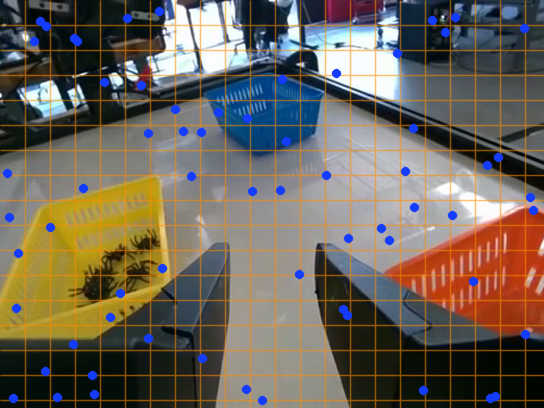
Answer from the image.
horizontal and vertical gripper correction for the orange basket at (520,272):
right: 6.5 inches, down: 2.7 inches
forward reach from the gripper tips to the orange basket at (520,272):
4.2 inches
